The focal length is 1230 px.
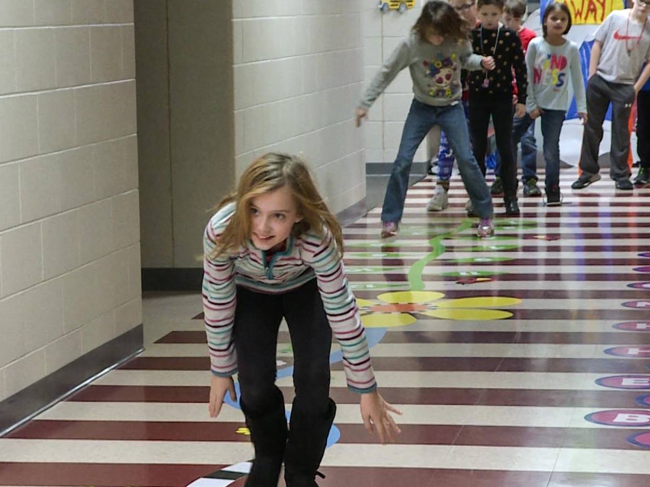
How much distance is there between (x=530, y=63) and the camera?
970 cm

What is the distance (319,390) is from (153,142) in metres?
3.88

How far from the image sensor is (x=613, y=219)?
899 cm

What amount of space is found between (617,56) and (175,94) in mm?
4748

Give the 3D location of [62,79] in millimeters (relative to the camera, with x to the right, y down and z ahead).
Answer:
(-986, -616, 4647)

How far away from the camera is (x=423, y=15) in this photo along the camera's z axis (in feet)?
25.6

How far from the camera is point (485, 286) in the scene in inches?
264

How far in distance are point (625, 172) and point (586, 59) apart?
2293 millimetres

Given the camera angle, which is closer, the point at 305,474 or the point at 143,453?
the point at 305,474

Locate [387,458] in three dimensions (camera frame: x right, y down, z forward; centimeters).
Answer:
(20, 68, 389)

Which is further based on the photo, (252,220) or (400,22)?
(400,22)

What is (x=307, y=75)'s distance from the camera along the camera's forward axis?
326 inches

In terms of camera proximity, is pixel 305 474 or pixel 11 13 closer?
pixel 305 474

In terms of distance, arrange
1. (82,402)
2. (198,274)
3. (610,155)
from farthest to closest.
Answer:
1. (610,155)
2. (198,274)
3. (82,402)

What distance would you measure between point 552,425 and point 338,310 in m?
1.45

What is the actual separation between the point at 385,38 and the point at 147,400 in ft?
27.3

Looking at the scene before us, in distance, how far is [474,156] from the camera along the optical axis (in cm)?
891

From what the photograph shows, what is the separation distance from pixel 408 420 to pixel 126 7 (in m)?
2.19

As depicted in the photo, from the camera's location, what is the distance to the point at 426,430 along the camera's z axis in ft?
13.7

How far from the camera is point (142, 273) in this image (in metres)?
6.97

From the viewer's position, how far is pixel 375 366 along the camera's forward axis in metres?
5.10

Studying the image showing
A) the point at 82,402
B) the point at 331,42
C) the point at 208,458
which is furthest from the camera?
the point at 331,42

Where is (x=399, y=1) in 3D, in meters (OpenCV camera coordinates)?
(0.74, -2.42, 12.27)
